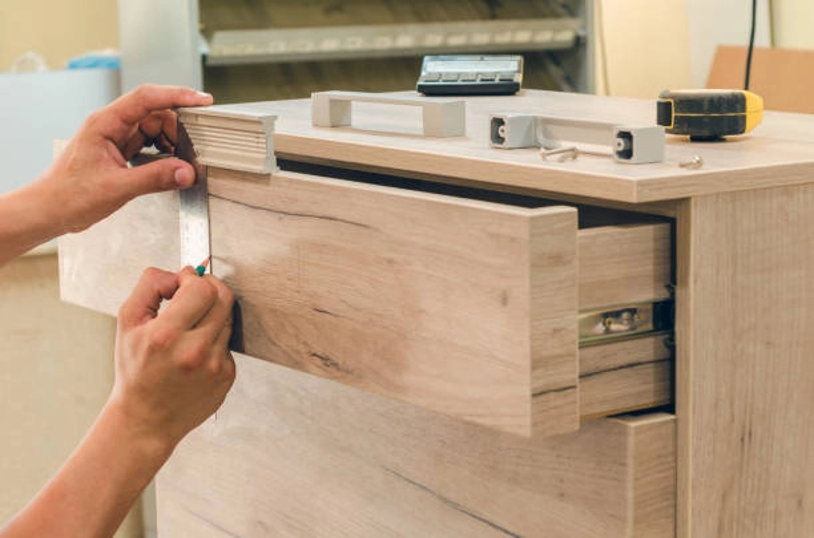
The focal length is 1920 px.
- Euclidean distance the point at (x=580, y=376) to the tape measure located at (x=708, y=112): 0.27m
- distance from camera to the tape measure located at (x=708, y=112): 1.44m
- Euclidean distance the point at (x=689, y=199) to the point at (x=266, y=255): 0.34m
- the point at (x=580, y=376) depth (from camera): 1.28m
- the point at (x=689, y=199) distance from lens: 1.29m
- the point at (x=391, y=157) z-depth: 1.45m
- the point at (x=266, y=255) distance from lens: 1.44m
